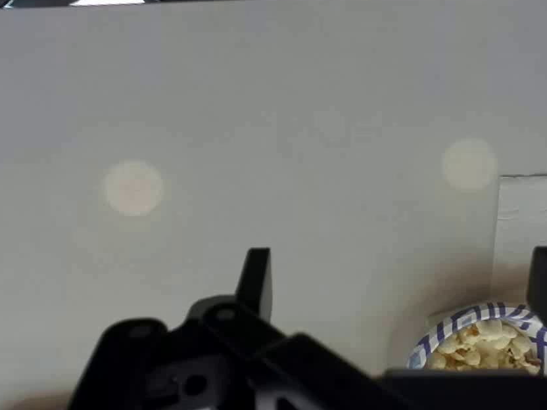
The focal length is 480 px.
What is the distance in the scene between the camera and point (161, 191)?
0.385 m

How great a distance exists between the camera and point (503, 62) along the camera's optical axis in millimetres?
359

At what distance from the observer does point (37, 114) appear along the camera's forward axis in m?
0.374

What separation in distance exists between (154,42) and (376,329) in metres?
0.289

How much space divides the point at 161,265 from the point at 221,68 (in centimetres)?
16.3

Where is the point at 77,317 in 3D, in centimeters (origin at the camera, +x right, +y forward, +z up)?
(-16.0, 40.9, -9.2)

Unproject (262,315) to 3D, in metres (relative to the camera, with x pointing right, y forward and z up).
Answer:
(-0.003, 0.130, -0.030)

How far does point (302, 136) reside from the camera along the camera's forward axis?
37.4cm

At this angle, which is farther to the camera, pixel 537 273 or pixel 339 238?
pixel 339 238

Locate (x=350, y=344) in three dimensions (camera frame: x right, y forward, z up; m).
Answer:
(0.066, 0.410, -0.121)

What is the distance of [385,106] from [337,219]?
9.6 centimetres

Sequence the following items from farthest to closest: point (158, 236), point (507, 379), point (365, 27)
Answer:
point (158, 236), point (365, 27), point (507, 379)

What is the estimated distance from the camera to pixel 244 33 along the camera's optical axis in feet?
1.175

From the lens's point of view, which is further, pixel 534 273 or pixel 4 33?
pixel 4 33

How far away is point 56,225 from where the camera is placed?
15.45 inches

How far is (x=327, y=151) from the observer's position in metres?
0.375

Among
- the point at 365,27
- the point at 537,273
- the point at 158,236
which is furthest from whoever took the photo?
the point at 158,236

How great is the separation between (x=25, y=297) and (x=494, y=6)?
432 mm

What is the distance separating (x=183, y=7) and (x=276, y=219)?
0.171 m

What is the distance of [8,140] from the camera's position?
379 millimetres

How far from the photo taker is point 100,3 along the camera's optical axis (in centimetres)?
35.8

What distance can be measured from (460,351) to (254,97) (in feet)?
0.886

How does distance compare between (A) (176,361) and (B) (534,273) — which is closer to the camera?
(A) (176,361)
